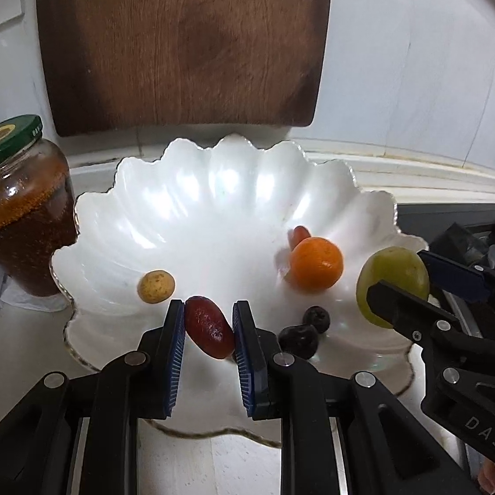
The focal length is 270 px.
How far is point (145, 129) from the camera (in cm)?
27.5
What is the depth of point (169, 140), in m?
0.289
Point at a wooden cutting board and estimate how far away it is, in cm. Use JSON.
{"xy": [151, 31], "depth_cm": 17.7}
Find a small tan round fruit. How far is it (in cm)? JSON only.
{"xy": [157, 287], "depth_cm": 19.7}
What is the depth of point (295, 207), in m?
0.279
